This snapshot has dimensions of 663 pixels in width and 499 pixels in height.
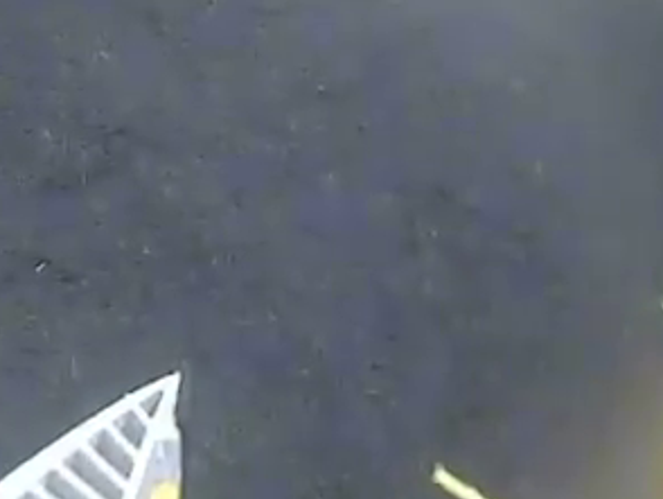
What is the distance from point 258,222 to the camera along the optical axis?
0.849 ft

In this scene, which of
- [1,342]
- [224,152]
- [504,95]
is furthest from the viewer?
[504,95]

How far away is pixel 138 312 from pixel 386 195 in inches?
3.27

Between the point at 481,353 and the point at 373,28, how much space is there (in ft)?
0.339

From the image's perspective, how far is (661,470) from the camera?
0.291 meters

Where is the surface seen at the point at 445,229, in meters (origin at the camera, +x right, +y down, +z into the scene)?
(0.032, -0.006, 0.288)

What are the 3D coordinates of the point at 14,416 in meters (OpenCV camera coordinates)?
(-0.065, 0.034, 0.209)

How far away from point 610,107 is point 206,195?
160mm

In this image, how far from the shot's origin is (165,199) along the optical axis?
24.8cm

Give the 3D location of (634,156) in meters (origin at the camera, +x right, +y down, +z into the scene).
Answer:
(0.101, -0.031, 0.343)

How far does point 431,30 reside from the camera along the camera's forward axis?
0.320 metres

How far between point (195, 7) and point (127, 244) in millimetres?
77

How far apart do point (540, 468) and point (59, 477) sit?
0.610ft

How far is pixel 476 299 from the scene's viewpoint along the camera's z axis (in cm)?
28.3

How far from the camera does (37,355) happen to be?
0.712ft

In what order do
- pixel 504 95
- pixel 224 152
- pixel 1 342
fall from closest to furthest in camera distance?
pixel 1 342, pixel 224 152, pixel 504 95

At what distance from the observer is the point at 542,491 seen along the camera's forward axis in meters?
0.268

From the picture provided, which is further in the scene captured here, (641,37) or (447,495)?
(641,37)

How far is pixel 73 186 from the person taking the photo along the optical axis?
23.7 cm

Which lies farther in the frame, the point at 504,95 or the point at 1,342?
the point at 504,95

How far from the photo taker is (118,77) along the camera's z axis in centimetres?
25.6

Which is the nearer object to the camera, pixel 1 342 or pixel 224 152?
pixel 1 342

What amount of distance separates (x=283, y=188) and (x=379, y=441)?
0.226ft
